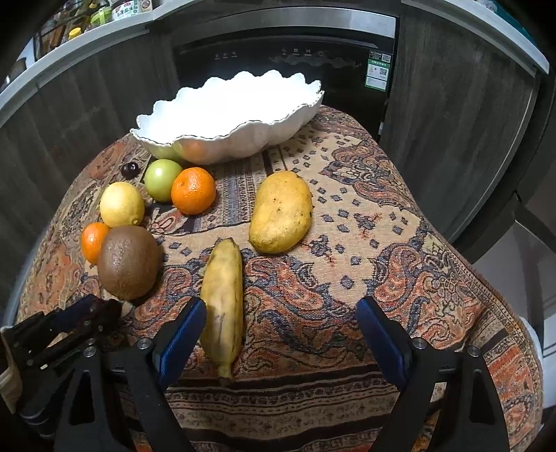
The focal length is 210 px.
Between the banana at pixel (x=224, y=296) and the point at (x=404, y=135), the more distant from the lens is the point at (x=404, y=135).
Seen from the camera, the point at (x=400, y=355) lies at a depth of sixty-four millimetres.
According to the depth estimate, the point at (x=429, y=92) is two hundred sixty-eight millimetres from the camera.
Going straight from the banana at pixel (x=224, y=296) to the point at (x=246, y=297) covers twenty-one millimetres.
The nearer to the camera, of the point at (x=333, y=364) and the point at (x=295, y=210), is the point at (x=333, y=364).
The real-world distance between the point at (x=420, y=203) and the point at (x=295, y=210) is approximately five hundred two millimetres.
